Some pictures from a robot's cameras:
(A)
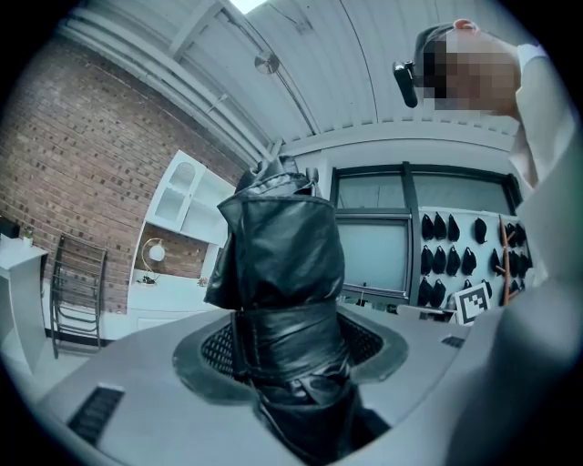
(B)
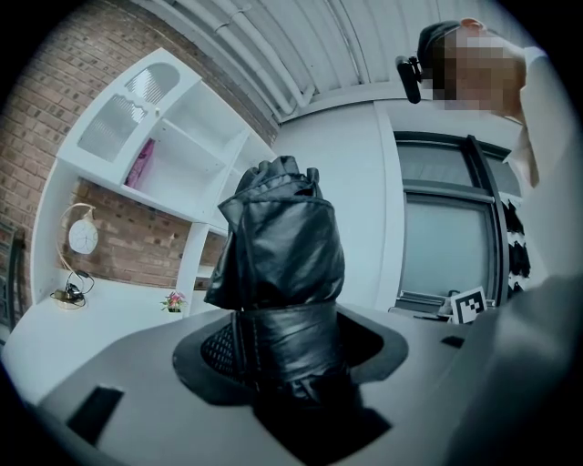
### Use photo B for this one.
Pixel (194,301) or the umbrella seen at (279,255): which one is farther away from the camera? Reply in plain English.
I think pixel (194,301).

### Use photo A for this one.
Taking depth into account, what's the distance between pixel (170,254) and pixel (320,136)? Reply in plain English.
~2043 millimeters

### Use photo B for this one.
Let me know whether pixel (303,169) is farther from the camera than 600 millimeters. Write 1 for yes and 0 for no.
1

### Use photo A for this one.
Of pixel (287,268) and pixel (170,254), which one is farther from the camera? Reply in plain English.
Pixel (170,254), it's more distant.

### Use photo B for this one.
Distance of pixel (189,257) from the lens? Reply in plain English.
It's roughly 609 millimeters from the lens.

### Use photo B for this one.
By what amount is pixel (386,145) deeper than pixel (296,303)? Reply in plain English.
Approximately 586 millimeters.

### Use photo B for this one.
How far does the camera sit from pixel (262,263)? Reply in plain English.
I'd estimate 78 millimeters.

